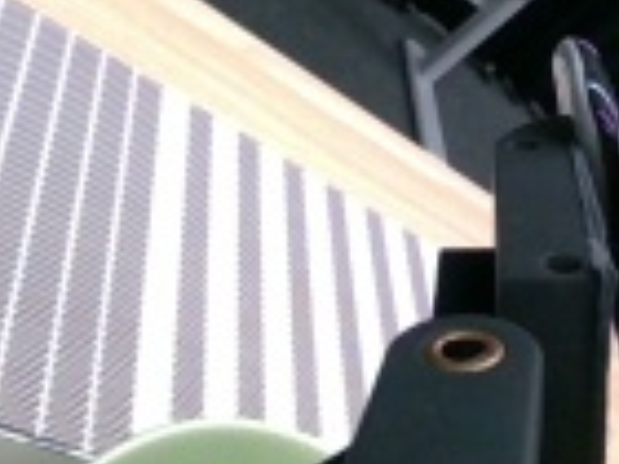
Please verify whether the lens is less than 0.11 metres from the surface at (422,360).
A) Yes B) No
A

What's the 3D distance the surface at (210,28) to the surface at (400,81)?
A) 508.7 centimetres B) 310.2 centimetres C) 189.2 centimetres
C

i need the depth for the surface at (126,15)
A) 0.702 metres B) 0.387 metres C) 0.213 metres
B

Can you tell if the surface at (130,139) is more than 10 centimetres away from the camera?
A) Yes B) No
A

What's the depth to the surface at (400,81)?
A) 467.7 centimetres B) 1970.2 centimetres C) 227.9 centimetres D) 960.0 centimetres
C

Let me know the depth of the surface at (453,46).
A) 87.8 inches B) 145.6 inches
A

